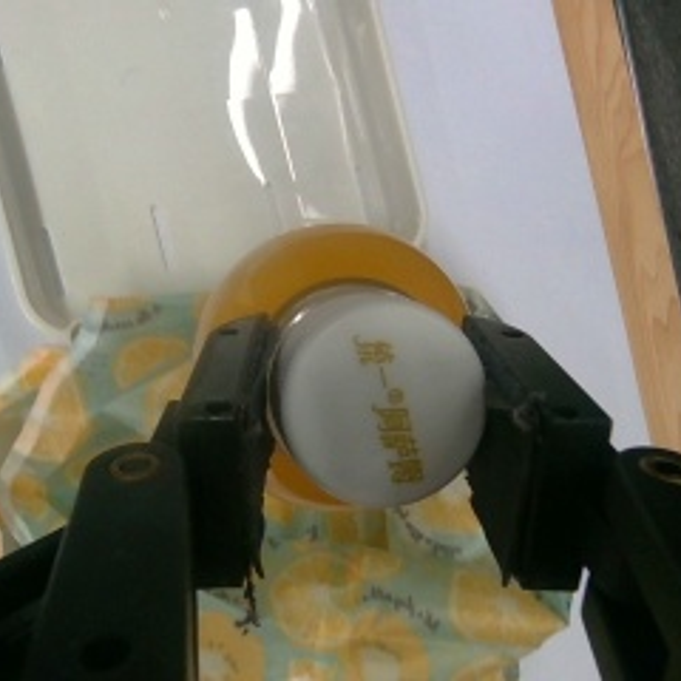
Toward the white cap at (375, 378), the yellow patterned cloth bag at (384, 602) must move in the image in this vertical direction: up.
the depth move for the yellow patterned cloth bag at (384, 602) to reach the white cap at (375, 378), relative to the camera, is closer
